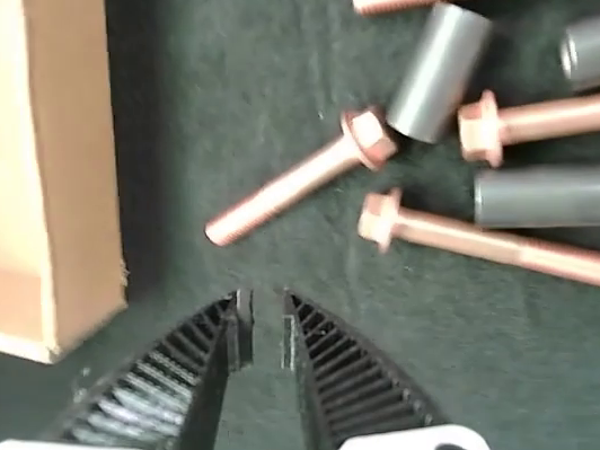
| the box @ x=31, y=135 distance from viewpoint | 17.3 centimeters |
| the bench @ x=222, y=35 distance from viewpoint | 18.2 centimeters |
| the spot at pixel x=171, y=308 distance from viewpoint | 23.6 centimeters |
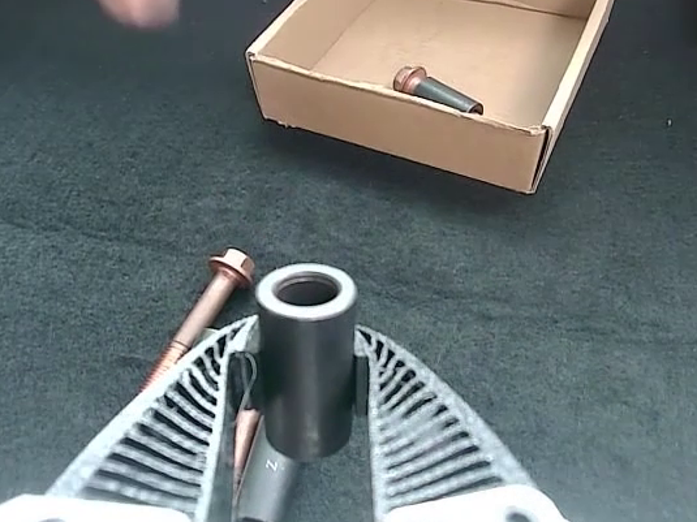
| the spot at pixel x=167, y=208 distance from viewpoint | 30.2 centimeters |
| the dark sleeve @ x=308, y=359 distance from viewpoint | 11.7 centimeters |
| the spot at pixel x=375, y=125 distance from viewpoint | 28.5 centimeters |
